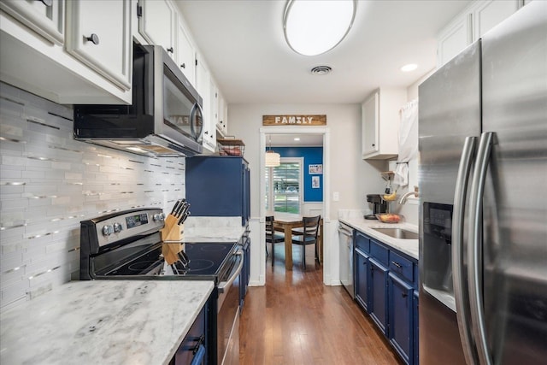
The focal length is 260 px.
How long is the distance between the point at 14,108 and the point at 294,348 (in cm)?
225

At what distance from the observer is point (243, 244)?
254 centimetres

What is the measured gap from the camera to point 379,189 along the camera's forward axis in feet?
11.3

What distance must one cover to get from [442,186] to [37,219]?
152 centimetres

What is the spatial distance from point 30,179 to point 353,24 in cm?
196

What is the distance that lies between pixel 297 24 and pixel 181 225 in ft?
5.50

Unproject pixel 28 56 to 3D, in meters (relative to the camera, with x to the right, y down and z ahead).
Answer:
(-0.60, -0.31, 0.63)

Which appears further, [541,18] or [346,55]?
[346,55]

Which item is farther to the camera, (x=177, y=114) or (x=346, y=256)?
(x=346, y=256)

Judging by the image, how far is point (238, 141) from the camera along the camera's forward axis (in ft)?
9.62

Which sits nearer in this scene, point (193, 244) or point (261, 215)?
point (193, 244)

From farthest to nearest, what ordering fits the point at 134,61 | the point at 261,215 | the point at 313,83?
the point at 261,215 → the point at 313,83 → the point at 134,61

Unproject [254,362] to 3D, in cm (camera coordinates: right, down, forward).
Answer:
(-14, 134, 190)

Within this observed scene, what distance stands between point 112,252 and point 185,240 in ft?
2.59

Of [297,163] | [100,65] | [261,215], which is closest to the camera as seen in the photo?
[100,65]

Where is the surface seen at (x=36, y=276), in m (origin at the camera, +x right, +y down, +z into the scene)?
(-0.87, 0.35, 0.94)

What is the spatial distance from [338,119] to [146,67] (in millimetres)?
2800

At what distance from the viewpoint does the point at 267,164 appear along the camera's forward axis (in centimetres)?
501

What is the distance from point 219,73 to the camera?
256 cm

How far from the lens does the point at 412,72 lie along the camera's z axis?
99.3 inches

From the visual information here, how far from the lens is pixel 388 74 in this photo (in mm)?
2580

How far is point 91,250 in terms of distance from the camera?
44.0 inches

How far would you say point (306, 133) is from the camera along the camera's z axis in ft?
11.3
